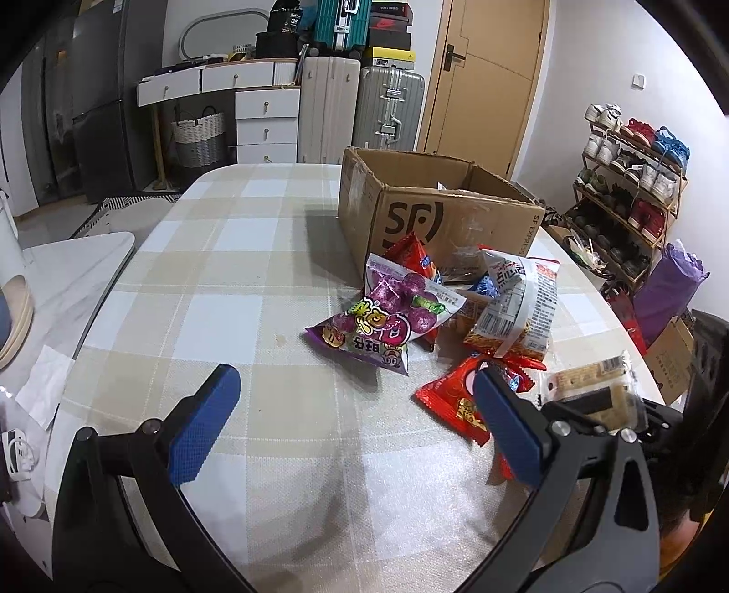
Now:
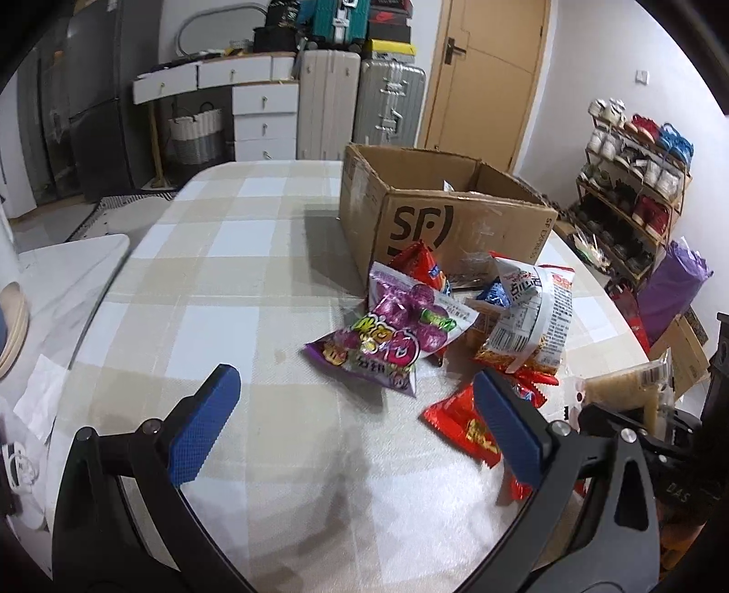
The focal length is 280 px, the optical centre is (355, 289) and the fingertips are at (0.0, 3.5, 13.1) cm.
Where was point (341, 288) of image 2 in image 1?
[340, 280]
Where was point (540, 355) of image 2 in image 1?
[526, 339]
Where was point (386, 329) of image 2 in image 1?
[380, 313]
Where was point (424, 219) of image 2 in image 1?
[416, 214]
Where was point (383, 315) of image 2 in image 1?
[378, 300]
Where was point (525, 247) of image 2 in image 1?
[513, 243]
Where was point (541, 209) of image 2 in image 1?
[528, 206]
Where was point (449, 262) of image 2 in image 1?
[440, 257]
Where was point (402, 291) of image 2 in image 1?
[395, 279]
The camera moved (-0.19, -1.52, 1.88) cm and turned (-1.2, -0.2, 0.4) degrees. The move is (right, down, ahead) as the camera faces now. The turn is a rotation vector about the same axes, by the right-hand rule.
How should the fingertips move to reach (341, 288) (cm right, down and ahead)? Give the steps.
Same point in image 1: (340, 280)
Lens distortion: small
With the camera's turn undone = (340, 280) rotated by (1.2, 0.2, -0.4) degrees = (341, 274)
Parallax in y = 274 − 288 = -14 px
Pixels from centre = 274 − 289 = -15 px
Depth = (focal length × move down − pixels from centre × move ahead) ÷ parallax = (280 × (-1.52) − (-15) × 1.88) ÷ (-14) = (-425.6 − (-28.2)) ÷ (-14) = -397.4 ÷ (-14) = 28.4 cm
Right of the camera = (x − centre x) × depth ÷ focal length = (341 − 355) × 28.4 ÷ 280 = -1.4 cm
Down from the camera = (y − centre y) × depth ÷ focal length = (288 − 289) × 28.4 ÷ 280 = -0.1 cm
Offset = (right, down, depth) − fingertips = (-1.4, -0.1, 28.4) − (0.0, 3.5, 13.1) = (-1.4, -3.6, 15.3) cm
Between the fingers? no
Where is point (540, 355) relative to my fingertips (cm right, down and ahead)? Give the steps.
Same point in image 1: (526, 339)
Lens distortion: too large to triangulate
Depth ≈ 18.2 cm
Right of the camera ≈ 14.6 cm
Down from the camera ≈ 5.3 cm
Offset = (right, down, depth) − fingertips = (14.6, 5.3, 18.2) − (0.0, 3.5, 13.1) = (14.6, 1.8, 5.1) cm
Between the fingers? no
